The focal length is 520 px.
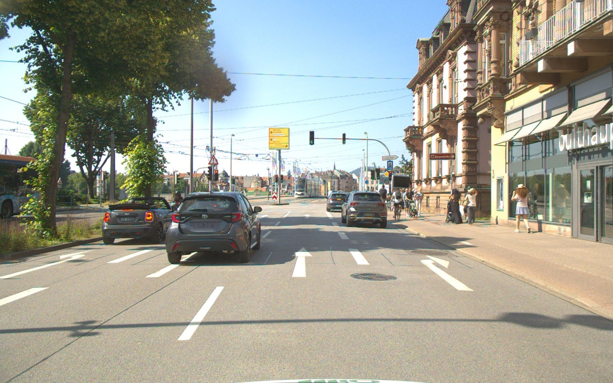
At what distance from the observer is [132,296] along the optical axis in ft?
23.8

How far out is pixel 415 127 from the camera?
4021 cm

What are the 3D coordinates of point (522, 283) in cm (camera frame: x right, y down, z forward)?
(367, 158, 895)

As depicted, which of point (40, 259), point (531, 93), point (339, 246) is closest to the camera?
point (40, 259)

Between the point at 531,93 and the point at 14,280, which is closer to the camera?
the point at 14,280

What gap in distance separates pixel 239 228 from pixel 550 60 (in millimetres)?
11458

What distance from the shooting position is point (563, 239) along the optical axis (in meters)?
15.5

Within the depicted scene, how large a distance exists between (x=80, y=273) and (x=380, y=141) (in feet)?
119

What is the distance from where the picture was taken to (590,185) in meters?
16.2

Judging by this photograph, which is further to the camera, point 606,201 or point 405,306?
point 606,201

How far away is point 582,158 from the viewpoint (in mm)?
16027

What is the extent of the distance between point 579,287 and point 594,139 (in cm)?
788

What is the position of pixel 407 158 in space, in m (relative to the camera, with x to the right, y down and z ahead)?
(9.10, -2.67, 48.85)

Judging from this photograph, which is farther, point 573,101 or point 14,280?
point 573,101

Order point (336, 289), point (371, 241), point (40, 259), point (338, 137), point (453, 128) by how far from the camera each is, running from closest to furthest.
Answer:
point (336, 289) → point (40, 259) → point (371, 241) → point (453, 128) → point (338, 137)

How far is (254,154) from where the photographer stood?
2392 inches

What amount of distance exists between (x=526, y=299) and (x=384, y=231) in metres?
12.3

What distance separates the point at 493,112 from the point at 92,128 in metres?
45.6

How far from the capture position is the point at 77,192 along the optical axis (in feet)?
179

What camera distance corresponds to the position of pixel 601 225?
590 inches

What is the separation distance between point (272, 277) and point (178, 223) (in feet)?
8.15

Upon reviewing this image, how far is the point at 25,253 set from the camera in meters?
12.7

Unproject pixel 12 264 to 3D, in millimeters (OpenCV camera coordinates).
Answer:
(-6526, 1578, 11239)
